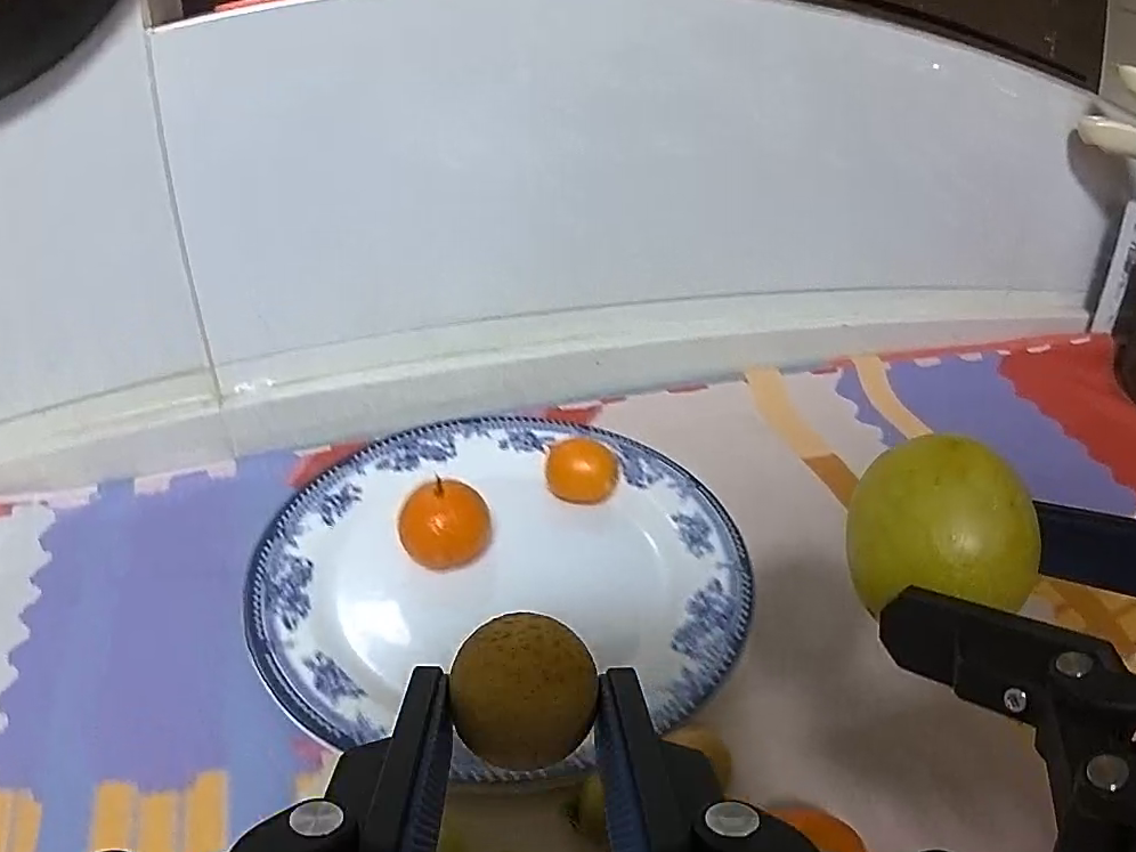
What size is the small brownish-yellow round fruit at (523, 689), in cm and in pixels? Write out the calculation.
Physical size ≈ 2.6 cm
Edge pixels: (523, 613), (523, 769)
Apparent size = 769 − 613 = 156 px
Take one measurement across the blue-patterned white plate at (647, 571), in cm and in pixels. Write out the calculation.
Physical size ≈ 22.3 cm
Edge pixels: (246, 592), (750, 565)
Apparent size = √((750 − 246)² + (592 − 565)²) = 505 px
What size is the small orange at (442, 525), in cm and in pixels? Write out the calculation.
Physical size ≈ 4.1 cm
Edge pixels: (403, 546), (485, 503)
Apparent size = √((485 − 403)² + (546 − 503)²) = 93 px
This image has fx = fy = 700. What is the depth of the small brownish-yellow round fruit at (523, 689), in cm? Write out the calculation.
Depth = focal length × physical size / apparent size = 700 × 2.6 / 156 = 11.7 cm
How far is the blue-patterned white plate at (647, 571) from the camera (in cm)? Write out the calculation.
Depth = focal length × physical size / apparent size = 700 × 22.3 / 505 = 30.9 cm
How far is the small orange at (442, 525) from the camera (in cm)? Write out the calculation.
Depth = focal length × physical size / apparent size = 700 × 4.1 / 93 = 30.9 cm
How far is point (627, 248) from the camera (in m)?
0.375
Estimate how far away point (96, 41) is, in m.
0.226
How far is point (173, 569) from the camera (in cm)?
31.7
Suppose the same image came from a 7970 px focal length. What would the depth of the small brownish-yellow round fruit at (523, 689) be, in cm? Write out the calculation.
Depth = focal length × physical size / apparent size = 7970 × 2.6 / 156 = 132.8 cm
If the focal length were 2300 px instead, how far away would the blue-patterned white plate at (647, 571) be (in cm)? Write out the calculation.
Depth = focal length × physical size / apparent size = 2300 × 22.3 / 505 = 101.6 cm
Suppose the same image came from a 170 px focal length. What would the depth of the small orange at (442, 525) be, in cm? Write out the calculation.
Depth = focal length × physical size / apparent size = 170 × 4.1 / 93 = 7.5 cm
